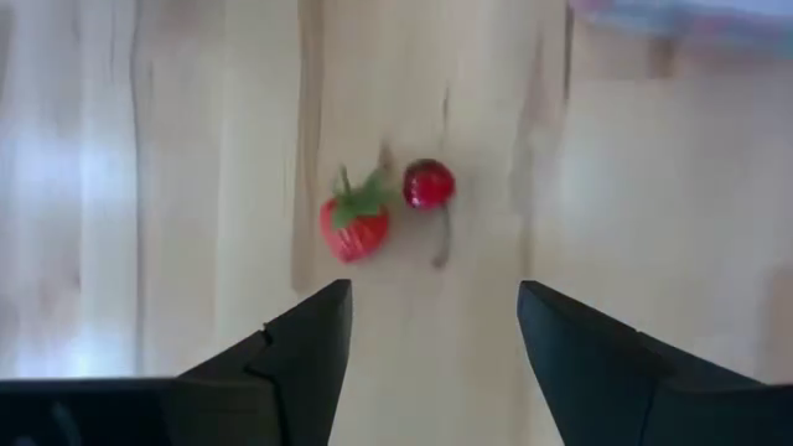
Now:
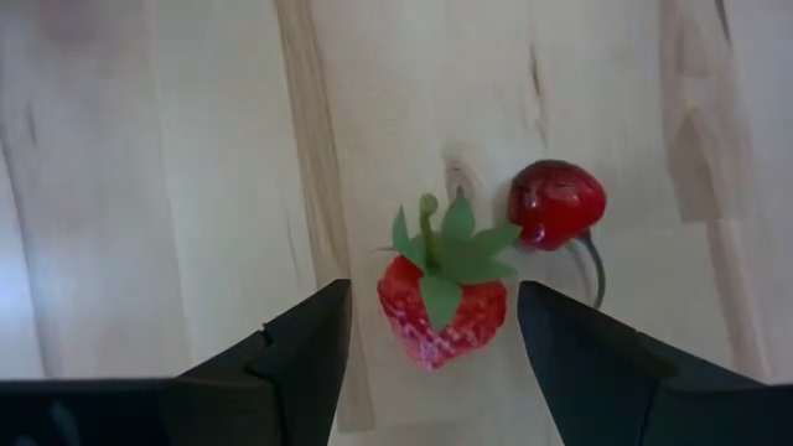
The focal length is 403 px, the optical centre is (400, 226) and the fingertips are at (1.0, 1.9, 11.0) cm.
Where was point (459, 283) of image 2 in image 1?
[357, 214]
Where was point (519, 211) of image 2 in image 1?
[405, 183]
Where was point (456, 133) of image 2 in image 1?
[391, 127]
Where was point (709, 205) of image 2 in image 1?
[527, 207]
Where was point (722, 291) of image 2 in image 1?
[520, 260]
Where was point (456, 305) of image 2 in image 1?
[352, 227]
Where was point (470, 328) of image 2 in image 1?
[359, 241]
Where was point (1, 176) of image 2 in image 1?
[129, 104]
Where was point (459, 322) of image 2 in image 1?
[353, 237]
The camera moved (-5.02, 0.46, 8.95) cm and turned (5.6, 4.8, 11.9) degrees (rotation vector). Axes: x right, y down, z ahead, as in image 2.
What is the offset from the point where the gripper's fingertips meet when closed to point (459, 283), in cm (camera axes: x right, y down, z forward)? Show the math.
Same point in image 1: (357, 214)
Lens distortion: small
With the camera's turn undone = (357, 214) rotated by (-5.6, -4.8, -11.9) degrees = (325, 266)
Disparity in x = 325 - 459 = -134 px
Pixels from centre = 325 - 400 = -75 px
Depth = (focal length × move right - pixels from centre × move ahead) / disparity = (403 × (-5.02) - (-75) × 8.95) / (-134) = (-2023.06 - (-671.25)) / (-134) = -1351.81 / (-134) = 10.1 cm
Right of the camera = (x - centre x) × depth / focal length = (459 - 400) × 10.1 / 403 = 1.5 cm
Down from the camera = (y - centre y) × depth / focal length = (283 - 226) × 10.1 / 403 = 1.4 cm
Offset = (right, down, depth) - fingertips = (1.5, 1.4, 10.1) - (1.0, 1.9, 11.0) = (0.5, -0.5, -0.9) cm
Would the fingertips close on that exact spot? yes
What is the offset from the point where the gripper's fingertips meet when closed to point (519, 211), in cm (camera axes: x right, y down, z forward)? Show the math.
Same point in image 1: (405, 183)
Lens distortion: small
With the camera's turn undone = (405, 183) rotated by (-5.6, -4.8, -11.9) degrees = (367, 226)
Disparity in x = 367 - 519 = -152 px
Pixels from centre = 367 - 400 = -33 px
Depth = (focal length × move right - pixels from centre × move ahead) / disparity = (403 × (-5.02) - (-33) × 8.95) / (-152) = (-2023.06 - (-295.35)) / (-152) = -1727.71 / (-152) = 11.4 cm
Right of the camera = (x - centre x) × depth / focal length = (519 - 400) × 11.4 / 403 = 3.4 cm
Down from the camera = (y - centre y) × depth / focal length = (211 - 226) × 11.4 / 403 = -0.4 cm
Offset = (right, down, depth) - fingertips = (3.4, -0.4, 11.4) - (1.0, 1.9, 11.0) = (2.4, -2.3, 0.4) cm
Would the fingertips close on that exact spot? no
